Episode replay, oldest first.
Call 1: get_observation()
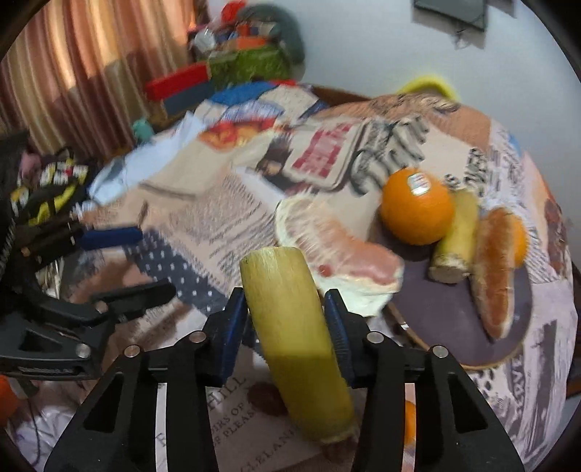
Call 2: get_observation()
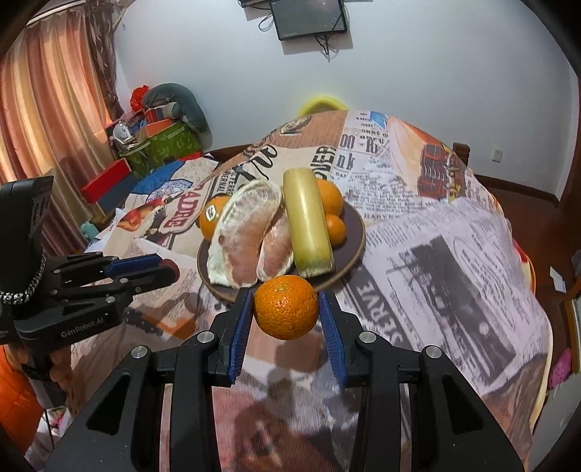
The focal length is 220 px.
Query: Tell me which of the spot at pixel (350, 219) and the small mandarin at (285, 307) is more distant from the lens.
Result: The spot at pixel (350, 219).
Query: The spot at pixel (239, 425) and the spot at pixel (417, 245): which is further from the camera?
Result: The spot at pixel (417, 245).
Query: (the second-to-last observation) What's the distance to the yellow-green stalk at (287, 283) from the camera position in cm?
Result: Roughly 10.1 centimeters.
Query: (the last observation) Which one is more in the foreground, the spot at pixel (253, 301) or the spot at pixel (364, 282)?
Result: The spot at pixel (253, 301).
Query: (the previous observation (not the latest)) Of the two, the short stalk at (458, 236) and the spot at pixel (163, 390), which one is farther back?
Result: The short stalk at (458, 236).
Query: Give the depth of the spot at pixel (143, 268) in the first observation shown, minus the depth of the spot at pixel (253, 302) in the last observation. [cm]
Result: 4.9 centimeters.
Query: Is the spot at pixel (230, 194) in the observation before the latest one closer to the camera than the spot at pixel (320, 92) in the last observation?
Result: Yes.
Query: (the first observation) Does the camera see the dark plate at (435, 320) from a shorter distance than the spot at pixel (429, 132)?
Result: Yes.
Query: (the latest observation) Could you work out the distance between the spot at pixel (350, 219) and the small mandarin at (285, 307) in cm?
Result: Roughly 17.2 centimeters.
